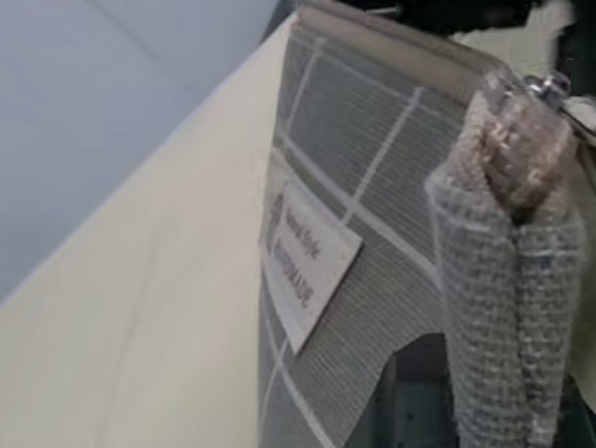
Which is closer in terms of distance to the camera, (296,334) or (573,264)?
(573,264)

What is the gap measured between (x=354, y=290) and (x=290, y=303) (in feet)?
0.09

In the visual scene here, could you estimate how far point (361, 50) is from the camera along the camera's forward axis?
141mm

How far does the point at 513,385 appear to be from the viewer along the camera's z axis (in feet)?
0.19

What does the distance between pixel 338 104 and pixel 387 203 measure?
30 millimetres

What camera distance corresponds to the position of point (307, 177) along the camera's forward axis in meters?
0.16

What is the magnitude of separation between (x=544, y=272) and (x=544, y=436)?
0.046 ft

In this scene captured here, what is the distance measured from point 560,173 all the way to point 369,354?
0.229 ft

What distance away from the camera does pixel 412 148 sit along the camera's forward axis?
0.401 ft

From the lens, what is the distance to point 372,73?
0.449 feet

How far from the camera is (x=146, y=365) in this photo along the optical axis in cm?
41.6

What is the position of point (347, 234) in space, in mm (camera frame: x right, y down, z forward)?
(10, 2, 139)

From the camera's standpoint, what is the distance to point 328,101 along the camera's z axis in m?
0.15

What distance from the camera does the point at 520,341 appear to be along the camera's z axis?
0.06m

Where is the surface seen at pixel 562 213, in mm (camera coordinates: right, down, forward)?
(22, -1, 59)

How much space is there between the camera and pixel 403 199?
123 millimetres

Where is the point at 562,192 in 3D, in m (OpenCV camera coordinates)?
(0.023, -0.003, 0.060)

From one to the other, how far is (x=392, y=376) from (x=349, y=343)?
5.9 centimetres
